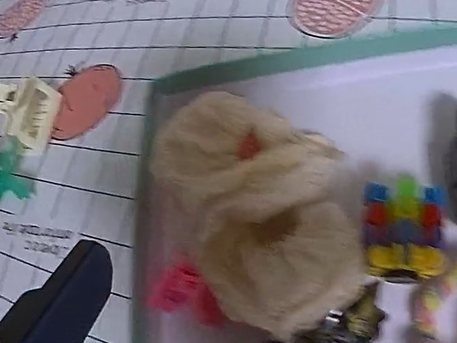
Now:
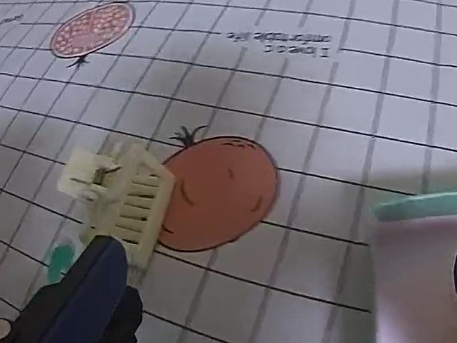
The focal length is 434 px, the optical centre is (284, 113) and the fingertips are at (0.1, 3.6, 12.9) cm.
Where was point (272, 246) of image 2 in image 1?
[114, 126]
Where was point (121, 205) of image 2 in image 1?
[26, 115]
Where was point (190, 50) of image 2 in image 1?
[79, 14]
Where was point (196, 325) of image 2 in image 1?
[69, 182]
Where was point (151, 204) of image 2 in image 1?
[44, 113]
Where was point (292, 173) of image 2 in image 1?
[129, 80]
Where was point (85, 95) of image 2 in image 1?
[14, 59]
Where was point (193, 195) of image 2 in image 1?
[73, 105]
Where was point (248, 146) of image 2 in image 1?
[106, 68]
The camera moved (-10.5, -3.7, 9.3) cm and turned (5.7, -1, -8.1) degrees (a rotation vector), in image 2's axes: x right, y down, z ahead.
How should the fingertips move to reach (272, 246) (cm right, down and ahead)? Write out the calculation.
In image 1: (114, 126)
Lens distortion: too large to triangulate
Depth ≈ 17.5 cm
Right of the camera = (x - centre x) · depth / focal length = (272 - 284) · 17.5 / 434 = -0.5 cm
Down from the camera = (y - centre y) · depth / focal length = (246 - 113) · 17.5 / 434 = 5.4 cm
Offset = (right, down, depth) - fingertips = (-0.5, 5.4, 17.5) - (0.1, 3.6, 12.9) = (-0.6, 1.8, 4.6) cm
Between the fingers? no
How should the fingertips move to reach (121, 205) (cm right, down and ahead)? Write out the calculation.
In image 1: (26, 115)
Lens distortion: too large to triangulate
Depth ≈ 17.3 cm
Right of the camera ≈ -7.0 cm
Down from the camera ≈ 3.9 cm
Offset = (right, down, depth) - fingertips = (-7.0, 3.9, 17.3) - (0.1, 3.6, 12.9) = (-7.1, 0.3, 4.4) cm
Between the fingers? no
